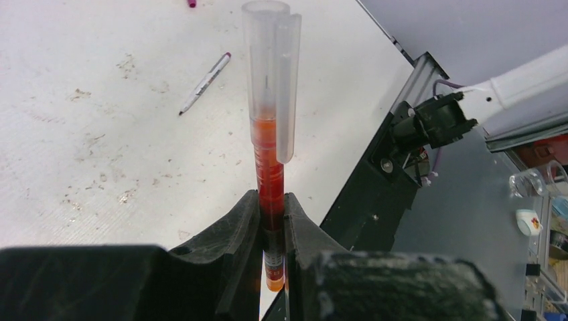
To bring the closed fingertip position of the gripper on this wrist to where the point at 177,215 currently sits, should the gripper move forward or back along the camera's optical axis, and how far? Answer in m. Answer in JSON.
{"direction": "forward", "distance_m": 0.205}

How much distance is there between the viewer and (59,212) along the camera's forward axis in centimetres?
30.0

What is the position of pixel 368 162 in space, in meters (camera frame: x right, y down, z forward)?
(0.158, -0.004, 0.531)

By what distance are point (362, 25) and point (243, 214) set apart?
26.31 inches

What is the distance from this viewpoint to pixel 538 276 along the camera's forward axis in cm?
66.8

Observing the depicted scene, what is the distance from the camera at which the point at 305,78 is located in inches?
20.49

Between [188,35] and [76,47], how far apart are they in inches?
5.82

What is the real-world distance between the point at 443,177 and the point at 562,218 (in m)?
2.117

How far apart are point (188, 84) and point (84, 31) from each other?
0.140 m

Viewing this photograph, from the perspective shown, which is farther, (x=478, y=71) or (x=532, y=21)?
(x=478, y=71)

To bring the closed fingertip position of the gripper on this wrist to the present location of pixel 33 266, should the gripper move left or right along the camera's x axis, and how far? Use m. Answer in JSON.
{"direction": "left", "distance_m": 0.024}

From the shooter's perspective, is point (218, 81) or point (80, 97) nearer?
point (80, 97)

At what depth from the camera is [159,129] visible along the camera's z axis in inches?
14.69

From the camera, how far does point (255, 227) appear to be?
106 millimetres

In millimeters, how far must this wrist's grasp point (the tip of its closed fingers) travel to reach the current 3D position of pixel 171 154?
263

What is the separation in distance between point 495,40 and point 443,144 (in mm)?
363

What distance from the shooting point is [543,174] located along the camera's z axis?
2.325 ft

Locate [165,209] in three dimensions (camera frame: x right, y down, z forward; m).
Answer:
(-0.142, 0.055, 0.350)

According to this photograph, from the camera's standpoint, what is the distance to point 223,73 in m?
0.443

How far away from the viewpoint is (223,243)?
8.1 cm

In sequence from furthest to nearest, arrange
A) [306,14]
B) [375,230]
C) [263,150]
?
[306,14]
[375,230]
[263,150]

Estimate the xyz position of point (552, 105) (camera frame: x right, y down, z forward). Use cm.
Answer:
(62.0, -13.3, 65.6)

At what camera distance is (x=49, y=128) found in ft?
1.041

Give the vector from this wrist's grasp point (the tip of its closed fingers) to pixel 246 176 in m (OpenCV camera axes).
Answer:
(-0.046, 0.000, 0.263)

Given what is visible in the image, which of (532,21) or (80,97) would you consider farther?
(532,21)

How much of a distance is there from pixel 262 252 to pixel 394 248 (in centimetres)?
44.0

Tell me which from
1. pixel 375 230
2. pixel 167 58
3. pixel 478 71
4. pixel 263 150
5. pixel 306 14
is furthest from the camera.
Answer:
pixel 478 71
